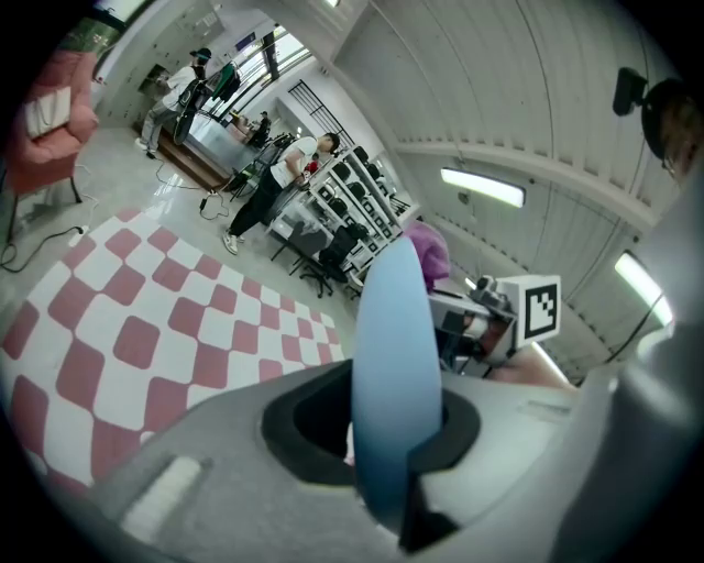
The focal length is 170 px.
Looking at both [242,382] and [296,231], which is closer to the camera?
[242,382]

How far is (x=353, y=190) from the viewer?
2675 millimetres

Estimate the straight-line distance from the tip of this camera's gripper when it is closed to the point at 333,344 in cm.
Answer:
55.4

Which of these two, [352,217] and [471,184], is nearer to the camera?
[471,184]

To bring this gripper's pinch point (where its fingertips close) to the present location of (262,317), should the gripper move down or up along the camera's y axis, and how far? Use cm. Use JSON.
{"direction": "down", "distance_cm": 5.2}

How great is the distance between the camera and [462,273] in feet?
15.248

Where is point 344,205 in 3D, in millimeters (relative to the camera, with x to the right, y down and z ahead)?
(-297, -1371, 2856)

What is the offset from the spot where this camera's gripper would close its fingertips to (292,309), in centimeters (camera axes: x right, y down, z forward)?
(-25.3, 5.1, 44.9)

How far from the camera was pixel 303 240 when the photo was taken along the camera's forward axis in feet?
6.387

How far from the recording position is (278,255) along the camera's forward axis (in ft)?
7.766

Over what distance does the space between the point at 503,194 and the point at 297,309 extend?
218.1 cm

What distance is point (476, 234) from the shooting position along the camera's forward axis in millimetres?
3074

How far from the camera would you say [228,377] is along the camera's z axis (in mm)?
242

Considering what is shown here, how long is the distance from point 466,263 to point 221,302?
16.792 feet

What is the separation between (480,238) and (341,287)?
10.633 ft

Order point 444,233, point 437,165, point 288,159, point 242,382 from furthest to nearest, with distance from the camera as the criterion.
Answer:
1. point 444,233
2. point 437,165
3. point 288,159
4. point 242,382

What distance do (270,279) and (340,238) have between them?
1288 mm

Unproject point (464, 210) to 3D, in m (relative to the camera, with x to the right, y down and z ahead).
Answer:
(2.082, -1.404, 2.879)

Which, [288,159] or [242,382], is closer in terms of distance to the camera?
[242,382]

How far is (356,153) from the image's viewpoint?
91.88 inches

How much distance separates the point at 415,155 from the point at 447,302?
3717 mm

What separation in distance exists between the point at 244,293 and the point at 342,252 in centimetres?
237.1

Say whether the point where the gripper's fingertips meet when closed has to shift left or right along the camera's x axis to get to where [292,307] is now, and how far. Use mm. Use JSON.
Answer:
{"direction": "left", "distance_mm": 257}

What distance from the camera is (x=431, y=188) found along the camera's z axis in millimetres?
3277

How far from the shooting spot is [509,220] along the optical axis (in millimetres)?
1957

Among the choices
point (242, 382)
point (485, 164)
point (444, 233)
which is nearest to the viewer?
point (242, 382)

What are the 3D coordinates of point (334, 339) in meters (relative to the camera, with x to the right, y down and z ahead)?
(-0.107, 0.241, 0.648)
